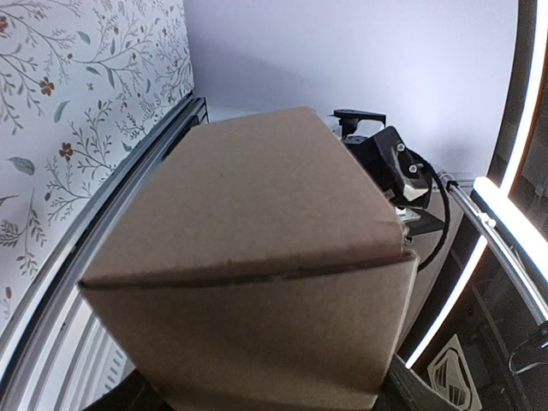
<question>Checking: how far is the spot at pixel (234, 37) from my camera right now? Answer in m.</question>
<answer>0.61 metres</answer>
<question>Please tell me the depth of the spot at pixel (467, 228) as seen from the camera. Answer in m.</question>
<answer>2.72 metres</answer>
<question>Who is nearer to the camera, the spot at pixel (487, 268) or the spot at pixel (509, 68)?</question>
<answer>The spot at pixel (509, 68)</answer>
